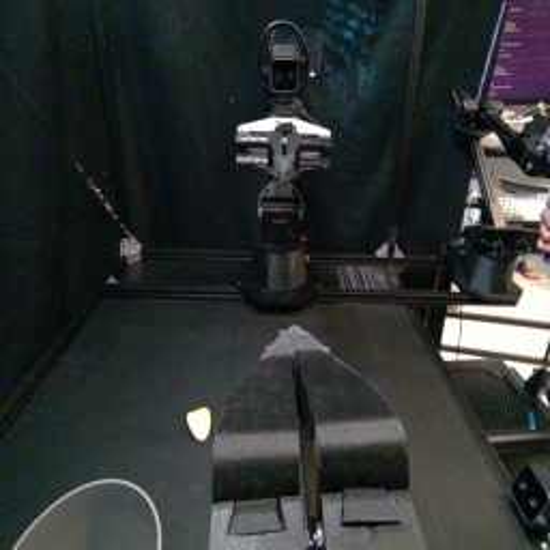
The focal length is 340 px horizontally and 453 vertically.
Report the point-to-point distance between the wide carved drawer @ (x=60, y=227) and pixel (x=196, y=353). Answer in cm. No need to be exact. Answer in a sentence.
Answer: I can't see the wide carved drawer here.
Of pixel (x=104, y=426) and pixel (x=114, y=22), which sits deeper in the scene? Tell me briefly.
Answer: Pixel (x=114, y=22).
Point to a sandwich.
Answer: I don't see any sandwich in this image.
Find a chip. Give the pixel, then the depth in cm.
Answer: (x=198, y=422), 49 centimetres
